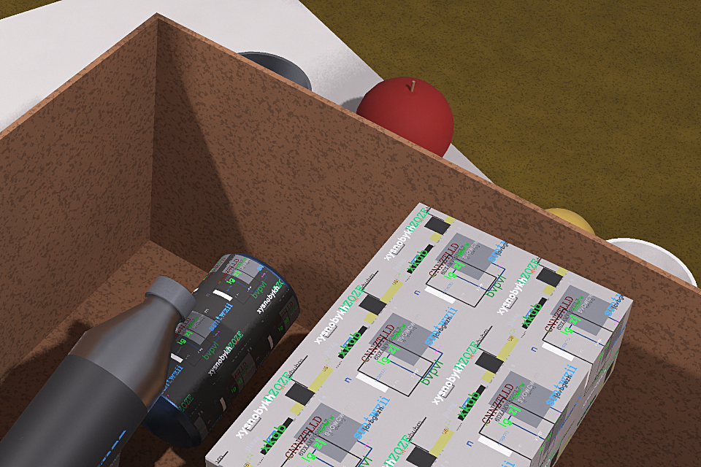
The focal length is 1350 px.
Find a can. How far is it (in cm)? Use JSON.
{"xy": [221, 346], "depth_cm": 86.4}
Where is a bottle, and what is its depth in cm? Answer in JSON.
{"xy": [101, 387], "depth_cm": 78.3}
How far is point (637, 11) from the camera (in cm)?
285.7
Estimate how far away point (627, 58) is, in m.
2.739
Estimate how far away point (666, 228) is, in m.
2.410
